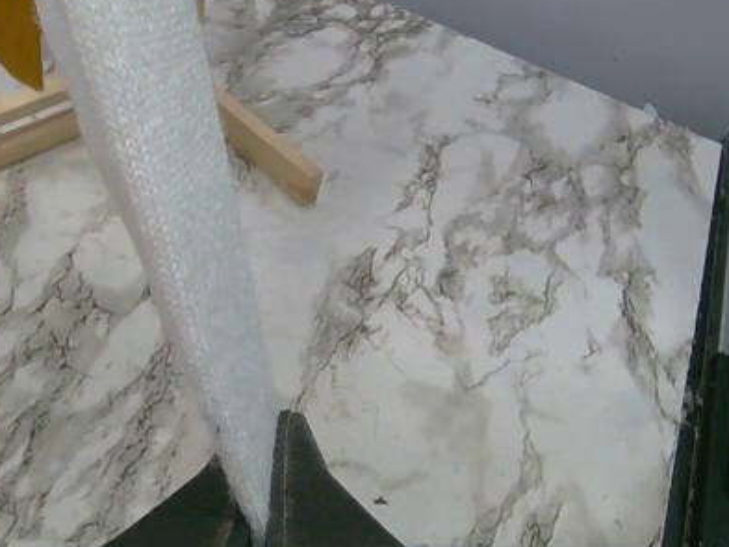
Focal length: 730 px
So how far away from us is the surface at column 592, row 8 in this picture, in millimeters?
Roughly 668 mm.

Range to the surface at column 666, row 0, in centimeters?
Roughly 64.5 cm.

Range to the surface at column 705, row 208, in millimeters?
Roughly 581 mm.

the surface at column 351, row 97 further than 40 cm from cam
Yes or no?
Yes.

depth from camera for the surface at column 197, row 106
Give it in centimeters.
Roughly 8.7 cm.

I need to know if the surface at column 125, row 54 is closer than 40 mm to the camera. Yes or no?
No.

